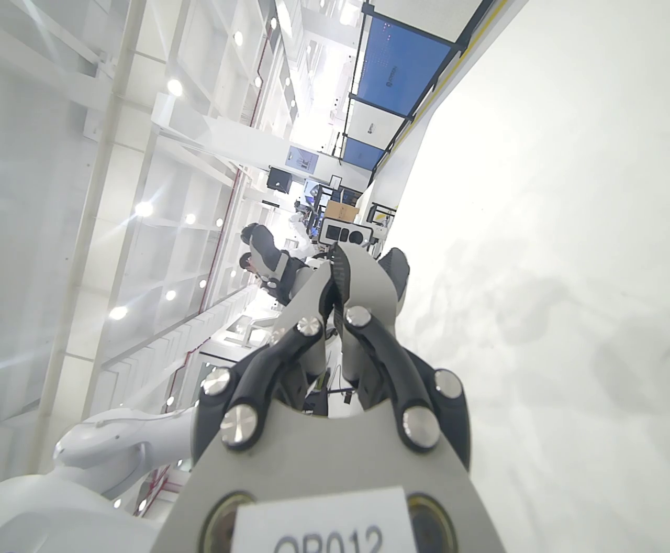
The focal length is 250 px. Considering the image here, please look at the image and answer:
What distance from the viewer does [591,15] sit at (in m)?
0.203

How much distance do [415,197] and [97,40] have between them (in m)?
4.809

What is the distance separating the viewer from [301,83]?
213.82 inches

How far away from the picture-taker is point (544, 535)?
126 millimetres

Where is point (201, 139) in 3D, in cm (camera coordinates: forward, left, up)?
(432.6, 253.6, 231.3)

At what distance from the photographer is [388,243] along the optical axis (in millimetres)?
636

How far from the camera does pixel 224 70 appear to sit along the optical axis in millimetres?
4759

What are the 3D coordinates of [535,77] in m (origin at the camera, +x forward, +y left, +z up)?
(0.252, -0.209, 0.199)

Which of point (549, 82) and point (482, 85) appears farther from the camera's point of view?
point (482, 85)

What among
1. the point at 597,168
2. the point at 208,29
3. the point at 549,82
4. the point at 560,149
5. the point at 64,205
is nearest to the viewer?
the point at 597,168

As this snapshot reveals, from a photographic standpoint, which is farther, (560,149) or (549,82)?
(549,82)

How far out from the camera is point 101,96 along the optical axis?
9.909 ft

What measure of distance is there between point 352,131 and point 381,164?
33.95 inches

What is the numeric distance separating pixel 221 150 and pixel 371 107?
281.7 cm

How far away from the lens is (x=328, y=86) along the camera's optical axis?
17.336ft

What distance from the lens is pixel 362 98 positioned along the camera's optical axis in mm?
3180

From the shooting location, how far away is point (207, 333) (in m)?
5.457

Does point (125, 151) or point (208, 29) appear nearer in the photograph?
point (125, 151)

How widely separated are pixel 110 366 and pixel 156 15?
531.9 centimetres

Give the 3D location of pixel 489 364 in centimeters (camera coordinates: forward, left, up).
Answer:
(20.0, -12.7, -8.5)

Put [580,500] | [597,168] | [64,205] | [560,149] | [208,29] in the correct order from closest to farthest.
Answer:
[580,500], [597,168], [560,149], [64,205], [208,29]

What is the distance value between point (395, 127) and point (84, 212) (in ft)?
14.544

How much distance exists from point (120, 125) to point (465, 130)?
15.153ft
